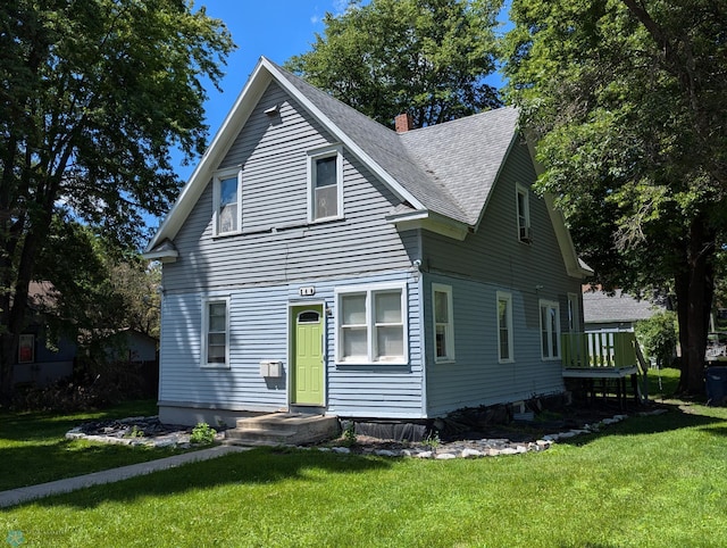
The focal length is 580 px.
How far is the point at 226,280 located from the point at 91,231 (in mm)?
11725

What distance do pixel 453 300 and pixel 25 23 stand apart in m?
12.9

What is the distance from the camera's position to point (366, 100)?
31797 mm

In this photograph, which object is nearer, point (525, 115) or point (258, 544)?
point (258, 544)

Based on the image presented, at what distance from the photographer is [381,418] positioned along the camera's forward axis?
1121 centimetres

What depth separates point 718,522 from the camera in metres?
5.76

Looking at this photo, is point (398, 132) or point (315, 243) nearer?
point (315, 243)

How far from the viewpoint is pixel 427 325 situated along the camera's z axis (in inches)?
431

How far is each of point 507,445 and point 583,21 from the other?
735 cm

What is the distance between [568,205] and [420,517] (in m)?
12.7

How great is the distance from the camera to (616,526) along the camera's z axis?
5.70 meters

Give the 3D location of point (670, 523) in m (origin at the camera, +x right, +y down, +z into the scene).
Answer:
(3.03, 2.46, 5.76)

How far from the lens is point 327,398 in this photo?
38.9 ft

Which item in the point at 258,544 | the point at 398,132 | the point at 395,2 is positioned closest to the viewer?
the point at 258,544

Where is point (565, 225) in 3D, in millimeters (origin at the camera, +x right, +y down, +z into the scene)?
(6156, -1474, 17844)

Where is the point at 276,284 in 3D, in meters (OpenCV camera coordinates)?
(-1.92, 0.24, 12.94)

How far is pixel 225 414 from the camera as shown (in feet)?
43.9

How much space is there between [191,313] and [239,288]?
166 centimetres

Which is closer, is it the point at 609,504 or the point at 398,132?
the point at 609,504

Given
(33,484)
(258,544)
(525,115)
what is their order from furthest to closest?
(525,115)
(33,484)
(258,544)

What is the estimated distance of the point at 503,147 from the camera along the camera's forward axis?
14.1 meters

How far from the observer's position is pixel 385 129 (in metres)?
16.3

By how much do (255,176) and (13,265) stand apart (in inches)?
505
